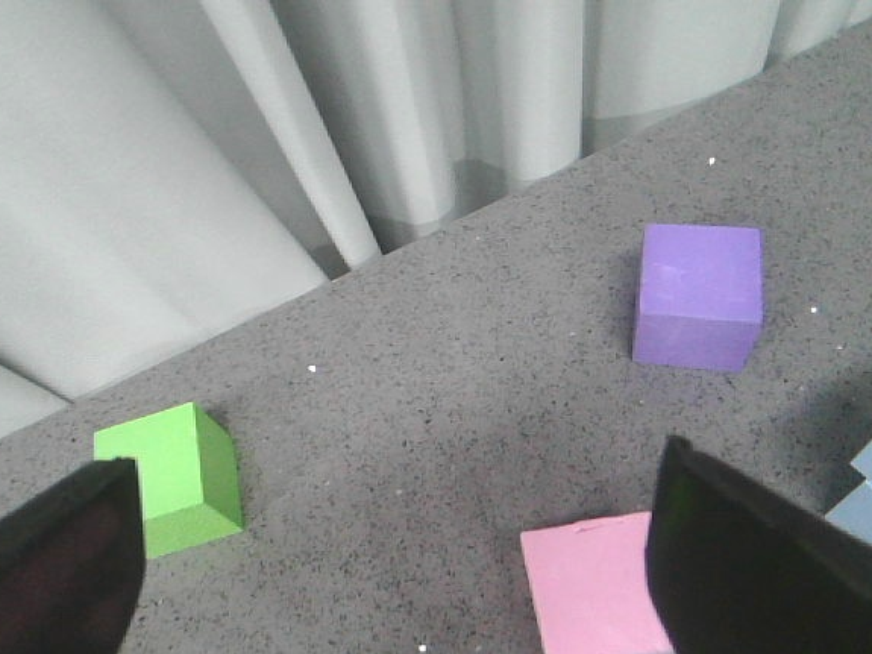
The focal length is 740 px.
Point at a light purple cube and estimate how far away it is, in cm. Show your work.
Pixel: (701, 299)
Endpoints: (694, 368), (707, 226)
Size in pixels = √((707 − 694)² + (368 − 226)²) = 143 px
True size ≈ 8.1 cm
Distance from the camera = focal length × true size / size in pixels = 740 × 8.1 / 143 = 41.9 cm
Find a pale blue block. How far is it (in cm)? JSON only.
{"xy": [853, 515], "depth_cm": 35.9}
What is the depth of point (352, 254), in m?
0.51
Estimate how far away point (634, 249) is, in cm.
47.9
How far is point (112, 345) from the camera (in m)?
0.48
